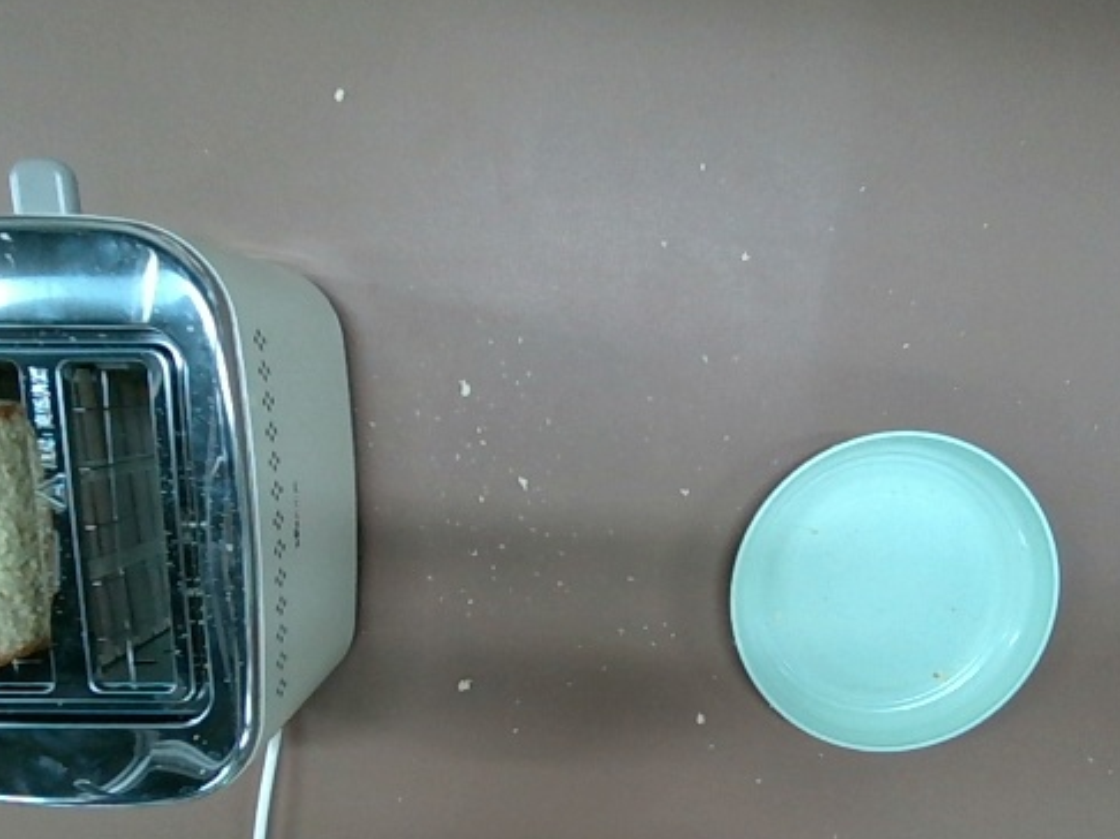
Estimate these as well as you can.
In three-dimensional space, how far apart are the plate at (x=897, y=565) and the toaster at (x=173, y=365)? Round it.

Measured point to point, the plate at (x=897, y=565) and the toaster at (x=173, y=365) are 41 cm apart.

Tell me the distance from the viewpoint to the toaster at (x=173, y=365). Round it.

Relative to the camera, the toaster at (x=173, y=365) sits at a depth of 35 cm.

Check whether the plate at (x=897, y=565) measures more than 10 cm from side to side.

yes

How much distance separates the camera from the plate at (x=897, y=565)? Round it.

Measured from the camera, the plate at (x=897, y=565) is 55 cm away.

